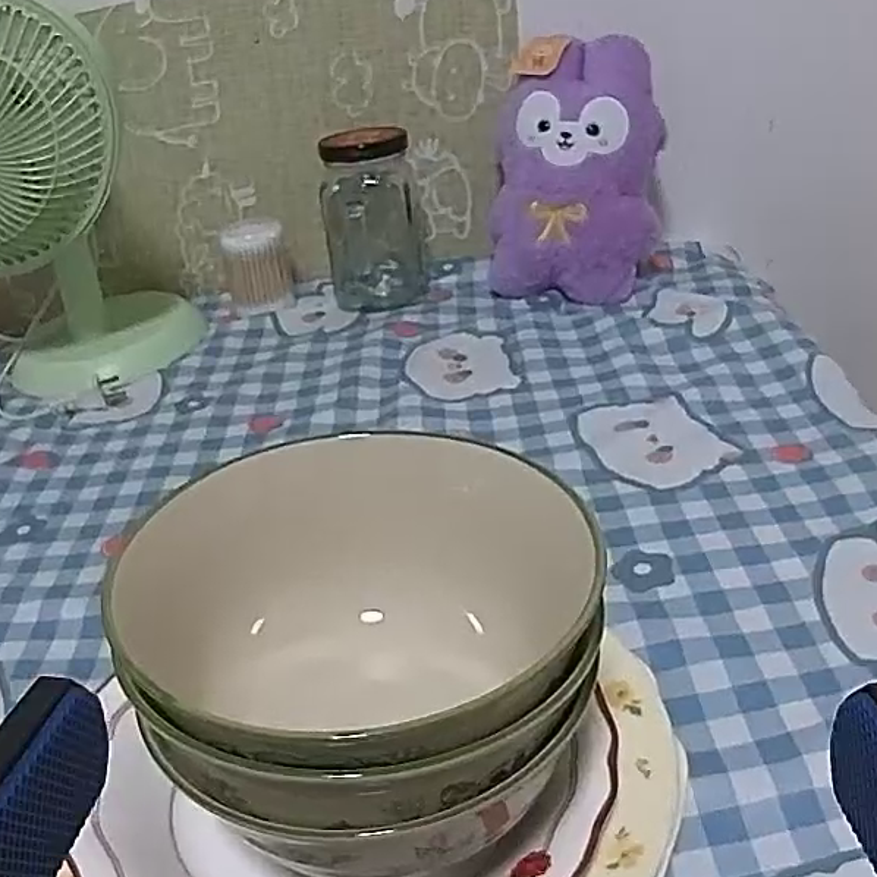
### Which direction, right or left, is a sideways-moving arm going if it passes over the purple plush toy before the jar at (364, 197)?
left

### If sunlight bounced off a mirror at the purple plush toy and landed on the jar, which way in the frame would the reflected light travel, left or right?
left

